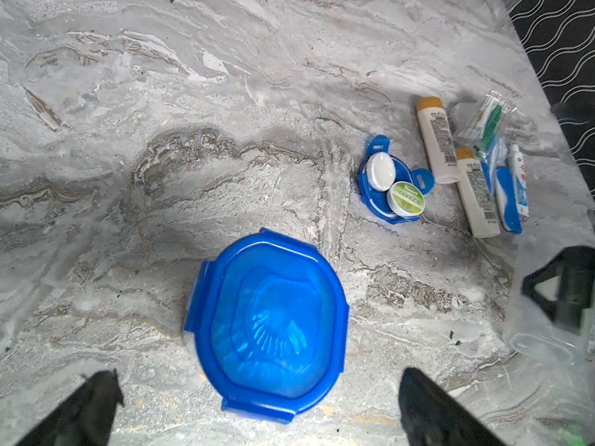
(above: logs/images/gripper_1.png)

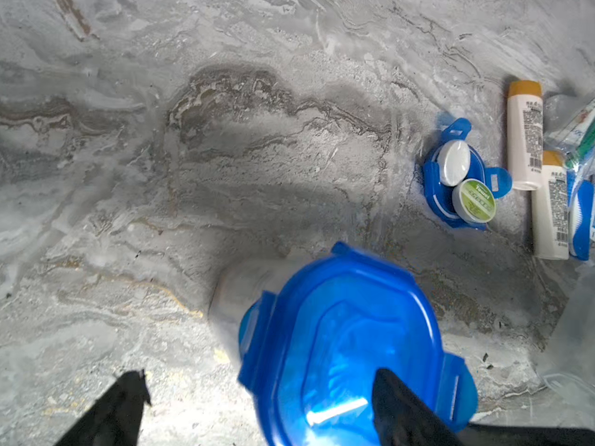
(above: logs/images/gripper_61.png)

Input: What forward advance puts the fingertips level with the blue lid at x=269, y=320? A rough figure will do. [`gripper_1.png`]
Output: 0.06 meters more.
